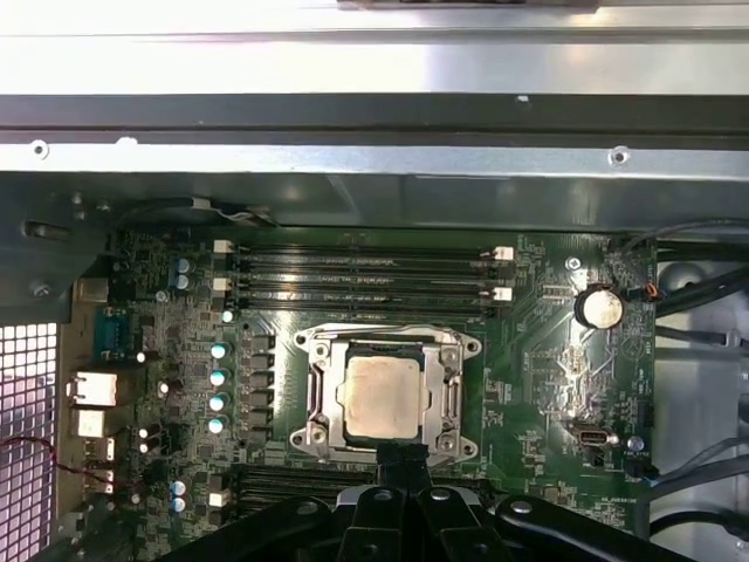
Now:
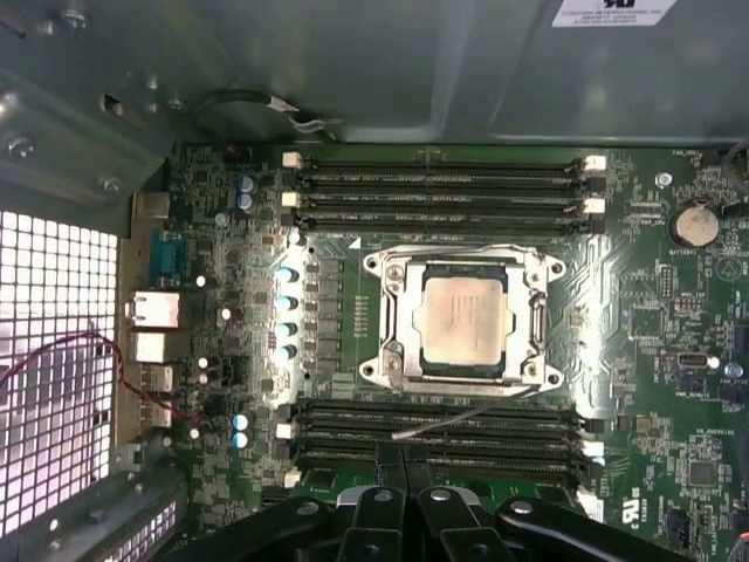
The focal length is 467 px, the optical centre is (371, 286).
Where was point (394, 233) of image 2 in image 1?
[322, 312]
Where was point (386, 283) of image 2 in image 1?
[313, 359]
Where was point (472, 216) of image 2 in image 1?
[394, 296]
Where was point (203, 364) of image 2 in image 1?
[142, 434]
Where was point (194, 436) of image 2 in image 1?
[136, 501]
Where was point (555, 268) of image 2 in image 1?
[471, 346]
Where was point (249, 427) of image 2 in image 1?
[188, 491]
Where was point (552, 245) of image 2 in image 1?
[469, 324]
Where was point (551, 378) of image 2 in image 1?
[467, 449]
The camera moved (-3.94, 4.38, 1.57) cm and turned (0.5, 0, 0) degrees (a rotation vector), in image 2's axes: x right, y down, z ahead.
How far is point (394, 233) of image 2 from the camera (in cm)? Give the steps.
In image 1: (322, 312)
Lens distortion: small
Without the rotation = (322, 312) rotated by (-0.5, 0, 0) degrees = (322, 316)
Disparity in y = 316 - 233 = 83 px
Pixels from centre = 316 - 286 = 30 px
Depth = (focal length × move down - pixels from centre × move ahead) / disparity = (467 × 4.38 - 30 × 1.57) / 83 = (2045.46 - 47.1) / 83 = 1998.36 / 83 = 24.1 cm
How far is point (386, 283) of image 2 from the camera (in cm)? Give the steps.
In image 1: (313, 359)
Lens distortion: small
Without the rotation = (313, 359) rotated by (-0.5, 0, 0) degrees = (313, 363)
Disparity in y = 363 - 283 = 80 px
Pixels from centre = 363 - 286 = 77 px
Depth = (focal length × move down - pixels from centre × move ahead) / disparity = (467 × 4.38 - 77 × 1.57) / 80 = (2045.46 - 120.89) / 80 = 1924.57 / 80 = 24.1 cm
